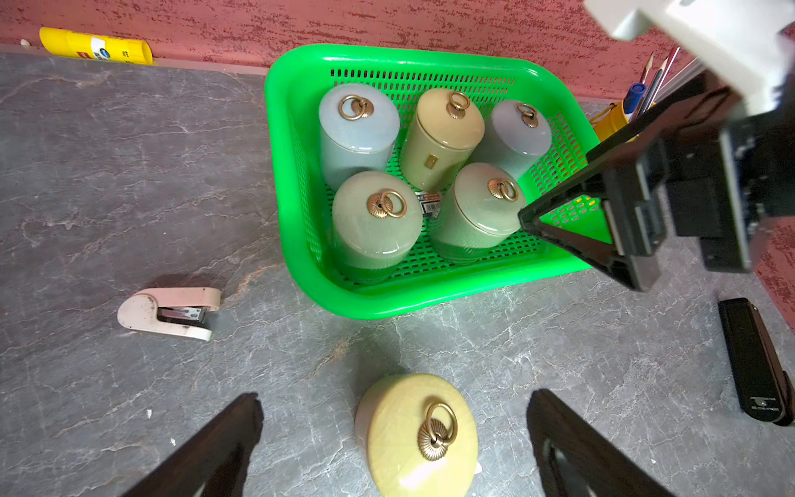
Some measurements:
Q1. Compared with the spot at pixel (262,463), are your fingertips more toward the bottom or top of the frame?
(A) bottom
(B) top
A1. B

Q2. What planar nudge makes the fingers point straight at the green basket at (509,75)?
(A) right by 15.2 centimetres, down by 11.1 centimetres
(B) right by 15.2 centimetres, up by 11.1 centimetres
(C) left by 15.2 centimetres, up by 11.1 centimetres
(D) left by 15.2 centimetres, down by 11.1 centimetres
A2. B

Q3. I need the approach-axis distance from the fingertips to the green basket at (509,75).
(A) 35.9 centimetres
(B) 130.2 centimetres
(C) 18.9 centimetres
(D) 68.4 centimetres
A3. A

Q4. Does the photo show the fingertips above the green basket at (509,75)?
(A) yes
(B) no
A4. B

